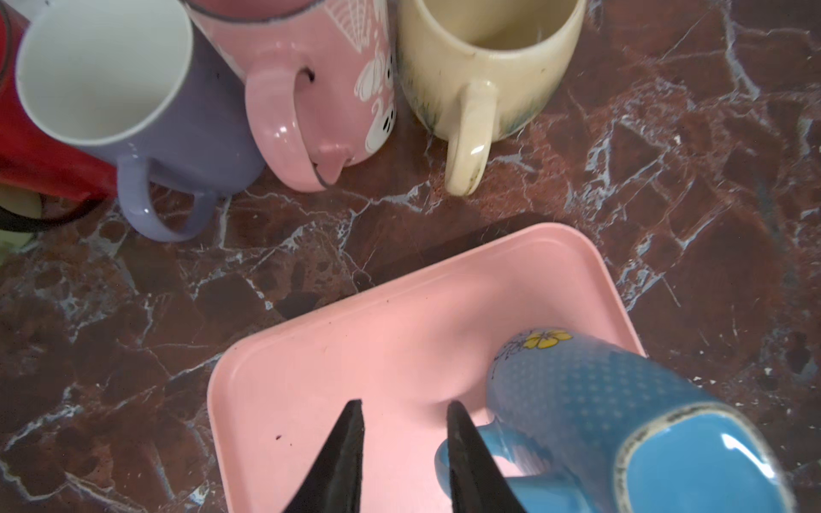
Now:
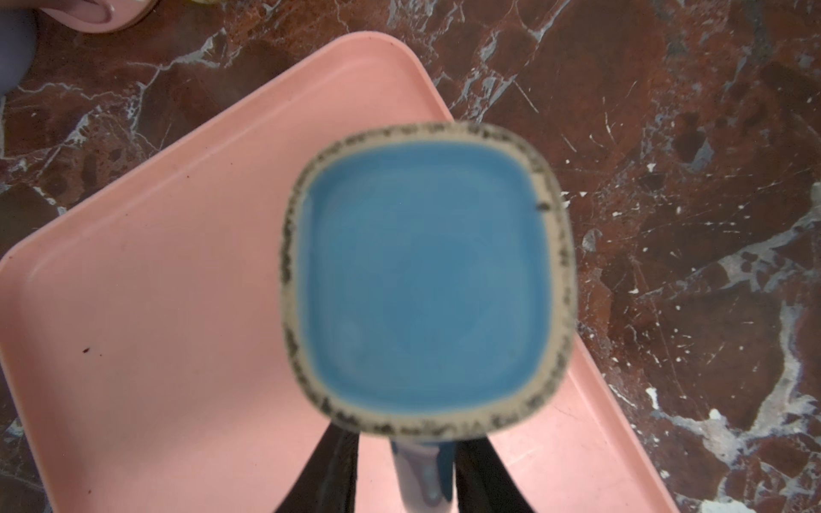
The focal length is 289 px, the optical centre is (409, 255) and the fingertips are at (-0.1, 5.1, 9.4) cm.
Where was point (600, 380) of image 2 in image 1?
out of view
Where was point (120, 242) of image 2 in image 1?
[321, 346]
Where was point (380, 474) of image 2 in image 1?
out of view
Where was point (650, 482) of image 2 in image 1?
out of view
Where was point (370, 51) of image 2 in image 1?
[560, 238]
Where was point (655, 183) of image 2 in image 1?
[770, 385]
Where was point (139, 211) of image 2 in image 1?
[342, 322]
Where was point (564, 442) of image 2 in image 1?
out of view
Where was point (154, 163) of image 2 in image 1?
[369, 293]
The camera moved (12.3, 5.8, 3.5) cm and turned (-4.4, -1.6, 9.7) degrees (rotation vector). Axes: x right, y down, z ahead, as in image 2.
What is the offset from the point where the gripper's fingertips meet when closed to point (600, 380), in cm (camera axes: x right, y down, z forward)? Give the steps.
Match in image 1: out of view, so can't triangulate
Estimated depth ≈ 13.1 cm
Right of the camera ≈ 8.7 cm
Down from the camera ≈ 5.3 cm
Offset = (right, down, depth) − fingertips = (8.7, 5.3, 13.1) − (-0.1, 5.1, 9.4) = (8.8, 0.2, 3.7) cm
Would the fingertips close on that exact spot? no
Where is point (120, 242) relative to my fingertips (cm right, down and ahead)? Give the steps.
Match in image 1: (321, 346)
Lens distortion: small
Corrected for the turn = (321, 346) rotated by (4.4, 1.6, -9.7) degrees = (346, 334)
Shift in x = 346 − 120 = 226 px
Pixels from centre = 346 − 409 = -63 px
Depth = (focal length × move right − pixels from centre × move ahead) / shift = (289 × 12.3 − (-63) × 3.5) / 226 = (3554.7 − (-220.5)) / 226 = 3775.2 / 226 = 16.7 cm
Right of the camera = (x − centre x) × depth / focal length = (120 − 409) × 16.7 / 289 = -16.7 cm
Down from the camera = (y − centre y) × depth / focal length = (242 − 255) × 16.7 / 289 = -0.8 cm
Offset = (right, down, depth) − fingertips = (-16.7, -0.8, 16.7) − (-0.1, 5.1, 9.4) = (-16.6, -5.9, 7.3) cm
Would the fingertips close on that exact spot? no
